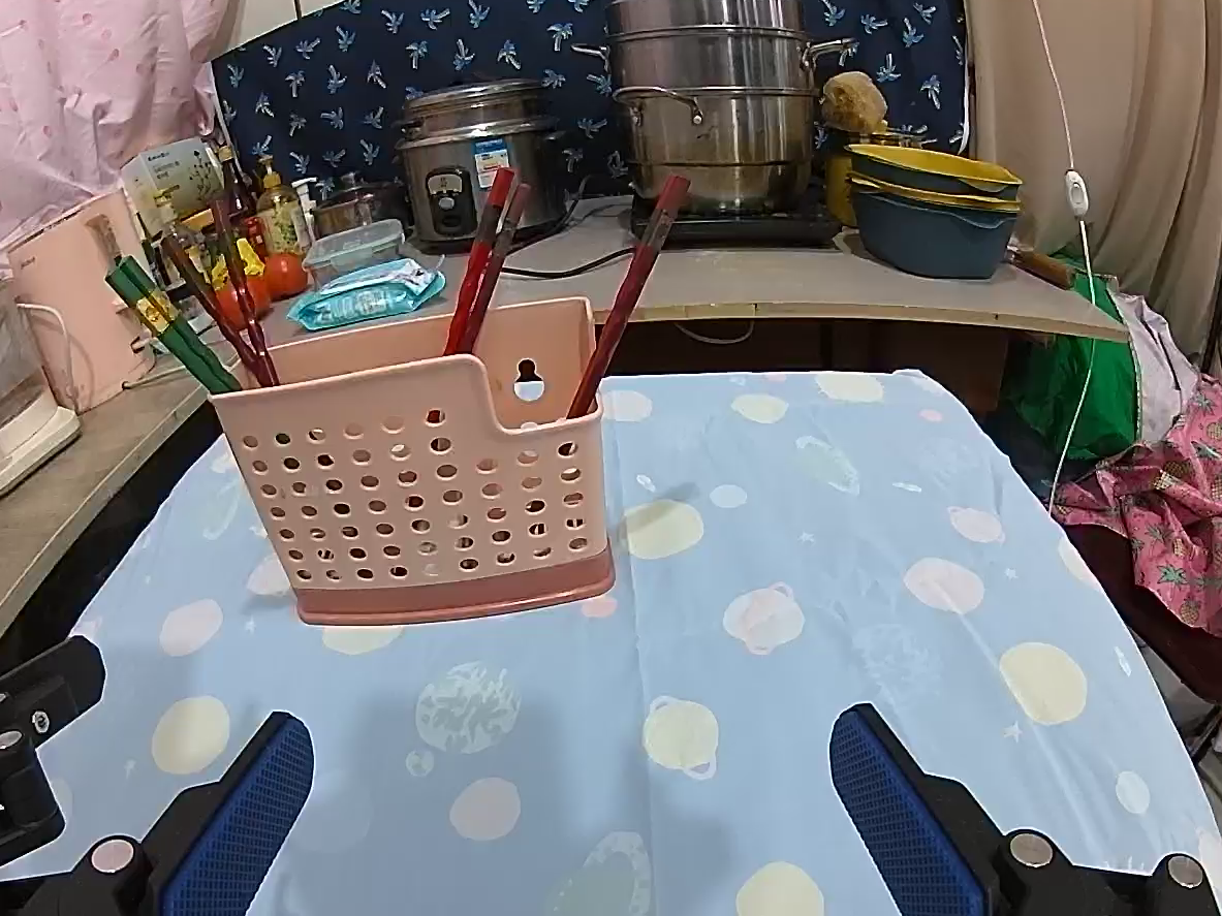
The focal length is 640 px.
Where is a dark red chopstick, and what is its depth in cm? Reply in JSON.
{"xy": [676, 187], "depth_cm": 27.1}
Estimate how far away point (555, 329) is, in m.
0.315
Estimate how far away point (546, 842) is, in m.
0.239
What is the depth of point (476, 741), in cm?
28.0
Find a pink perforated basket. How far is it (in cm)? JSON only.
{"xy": [412, 485], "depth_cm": 29.5}
